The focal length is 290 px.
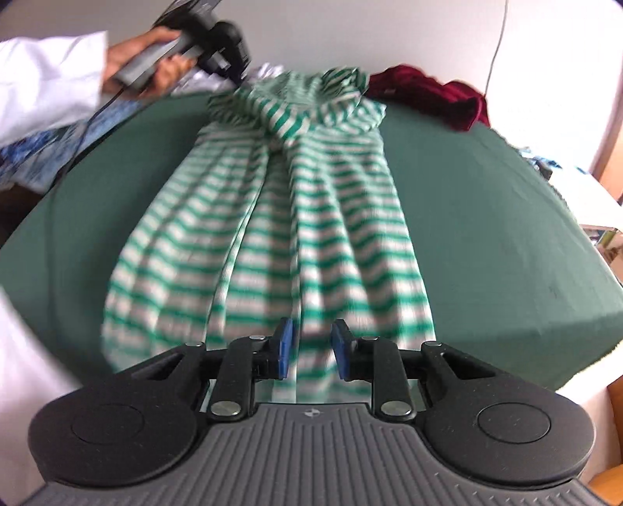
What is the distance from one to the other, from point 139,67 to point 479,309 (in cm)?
41.7

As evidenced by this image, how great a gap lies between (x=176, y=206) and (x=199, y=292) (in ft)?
0.327

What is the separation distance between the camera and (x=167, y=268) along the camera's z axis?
192 millimetres

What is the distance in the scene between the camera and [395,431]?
49 mm

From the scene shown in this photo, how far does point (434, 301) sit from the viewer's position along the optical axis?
0.207m

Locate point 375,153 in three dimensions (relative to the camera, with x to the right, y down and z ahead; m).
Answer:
(0.076, -0.120, 0.331)

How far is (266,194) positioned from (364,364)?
20.0 cm

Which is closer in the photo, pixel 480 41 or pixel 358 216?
pixel 358 216

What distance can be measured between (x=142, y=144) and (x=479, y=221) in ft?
1.610

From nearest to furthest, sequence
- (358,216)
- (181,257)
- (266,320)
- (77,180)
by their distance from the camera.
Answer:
(266,320) → (181,257) → (358,216) → (77,180)

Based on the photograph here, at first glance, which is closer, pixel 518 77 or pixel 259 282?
pixel 259 282

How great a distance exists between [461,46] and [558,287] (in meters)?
0.759

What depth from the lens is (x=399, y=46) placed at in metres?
0.631

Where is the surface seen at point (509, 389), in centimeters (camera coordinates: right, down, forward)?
(4.9, 3.4, 5.4)

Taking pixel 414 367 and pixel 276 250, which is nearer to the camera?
pixel 414 367

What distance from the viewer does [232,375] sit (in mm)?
70

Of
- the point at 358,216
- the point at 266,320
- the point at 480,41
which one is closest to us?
the point at 266,320

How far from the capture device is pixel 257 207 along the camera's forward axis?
244 millimetres

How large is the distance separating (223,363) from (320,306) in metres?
0.108

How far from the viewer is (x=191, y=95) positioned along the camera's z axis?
568 mm

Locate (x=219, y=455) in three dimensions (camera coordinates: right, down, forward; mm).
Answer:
(-17, 37, 41)

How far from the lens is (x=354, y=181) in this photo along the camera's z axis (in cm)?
27.8

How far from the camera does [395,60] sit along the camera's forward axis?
26.01 inches
